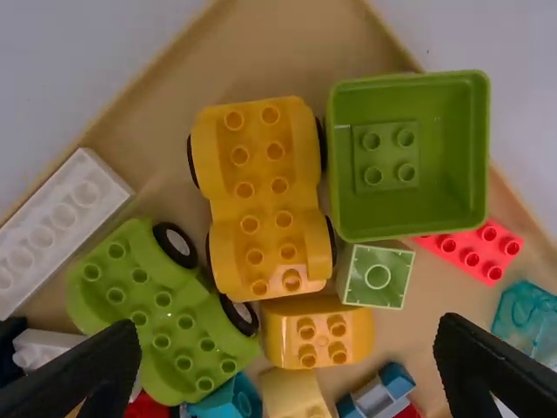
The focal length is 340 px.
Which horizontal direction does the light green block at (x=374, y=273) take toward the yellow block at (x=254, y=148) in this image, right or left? left
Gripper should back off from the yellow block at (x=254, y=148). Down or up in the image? down
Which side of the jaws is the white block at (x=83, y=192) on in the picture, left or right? left
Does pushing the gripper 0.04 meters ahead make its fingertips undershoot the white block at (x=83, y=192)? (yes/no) yes
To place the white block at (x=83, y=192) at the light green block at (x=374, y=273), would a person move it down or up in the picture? down
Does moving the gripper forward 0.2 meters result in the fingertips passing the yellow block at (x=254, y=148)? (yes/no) yes
